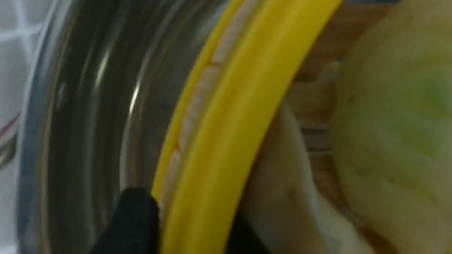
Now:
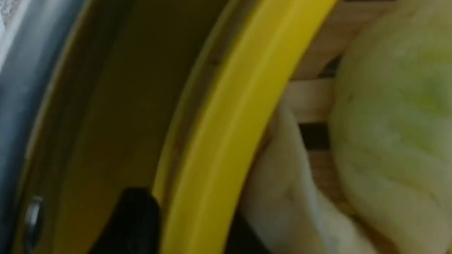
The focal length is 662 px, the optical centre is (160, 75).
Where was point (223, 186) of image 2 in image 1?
moved
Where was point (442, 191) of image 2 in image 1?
moved
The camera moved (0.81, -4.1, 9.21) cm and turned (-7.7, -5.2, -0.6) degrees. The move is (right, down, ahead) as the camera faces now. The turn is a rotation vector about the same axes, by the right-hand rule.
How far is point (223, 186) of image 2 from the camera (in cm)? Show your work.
Match in image 1: it moved, so can't triangulate
Depth: about 8.1 cm
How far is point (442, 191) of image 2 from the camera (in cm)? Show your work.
Match in image 1: it moved, so can't triangulate
Depth: about 11.3 cm
